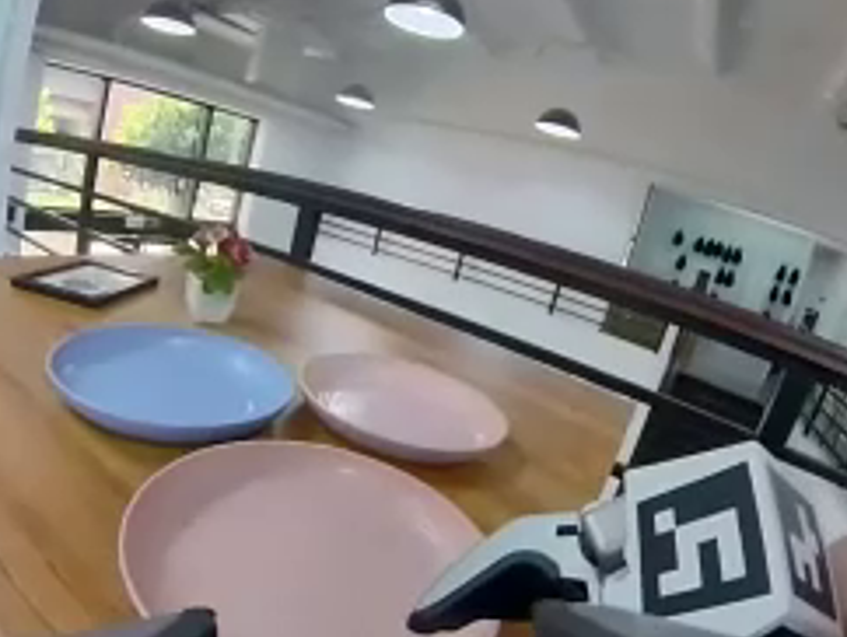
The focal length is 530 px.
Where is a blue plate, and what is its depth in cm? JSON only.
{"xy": [176, 386], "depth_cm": 52.7}
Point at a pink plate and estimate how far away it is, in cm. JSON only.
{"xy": [309, 547], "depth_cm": 35.6}
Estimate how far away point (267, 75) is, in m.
5.631
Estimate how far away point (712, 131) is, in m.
4.916
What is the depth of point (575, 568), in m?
0.235
